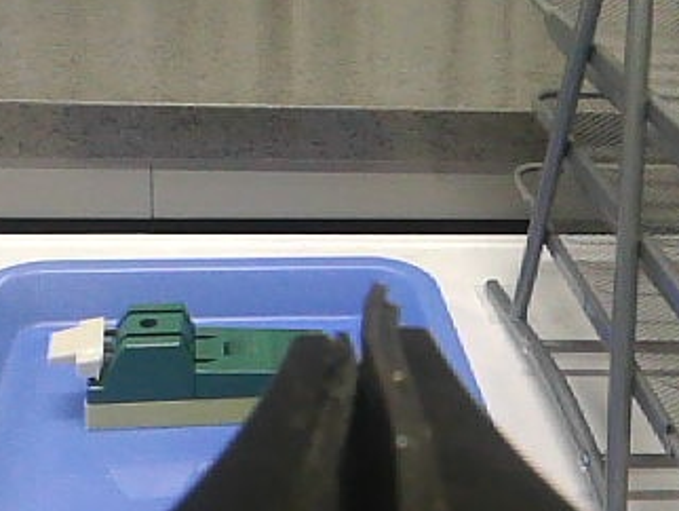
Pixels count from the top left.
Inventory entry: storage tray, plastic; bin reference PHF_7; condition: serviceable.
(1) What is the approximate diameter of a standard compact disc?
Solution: A standard compact disc is approximately 12 centimetres in diameter.
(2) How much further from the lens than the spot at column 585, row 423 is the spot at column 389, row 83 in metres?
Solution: 0.235 metres
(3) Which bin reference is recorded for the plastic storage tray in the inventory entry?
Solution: The recorded bin reference is PHF_7.
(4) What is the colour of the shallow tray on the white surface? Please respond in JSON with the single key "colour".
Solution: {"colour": "blue"}
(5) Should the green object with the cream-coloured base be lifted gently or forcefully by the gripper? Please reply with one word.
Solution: Gently
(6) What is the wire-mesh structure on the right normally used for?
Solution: Holding or storing items
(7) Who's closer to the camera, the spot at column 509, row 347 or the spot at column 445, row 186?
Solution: The spot at column 509, row 347
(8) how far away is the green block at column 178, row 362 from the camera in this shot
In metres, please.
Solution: 0.508 metres
